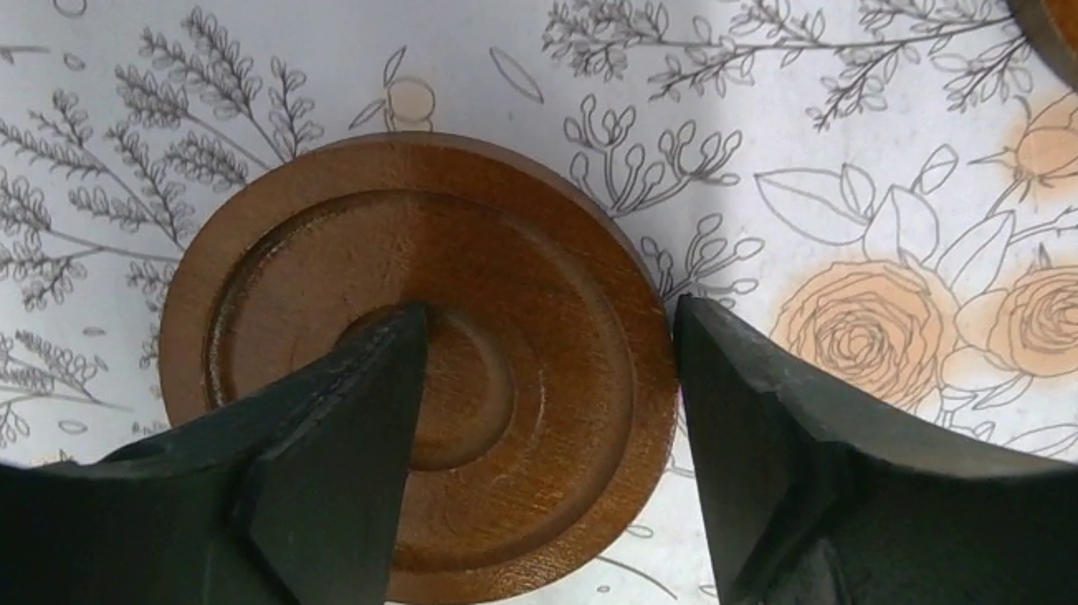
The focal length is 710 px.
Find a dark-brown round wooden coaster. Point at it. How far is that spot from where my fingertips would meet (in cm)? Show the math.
Where the fingertips would meet: pixel (553, 313), depth ≈ 14.9 cm
Dark-brown round wooden coaster: pixel (402, 217), depth ≈ 13.8 cm
Ahead = object depth - fingertip depth = 13.8 - 14.9 = -1.1 cm
Right of the fingertips ≈ -2.9 cm
Down from the fingertips ≈ -2.0 cm
Distance = √(ahead² + right² + down²) = √((-1.1)² + (-2.9)² + (-2.0)²) = 3.7 cm
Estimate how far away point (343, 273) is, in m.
0.142
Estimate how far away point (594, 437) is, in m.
0.149
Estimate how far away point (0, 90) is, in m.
0.144
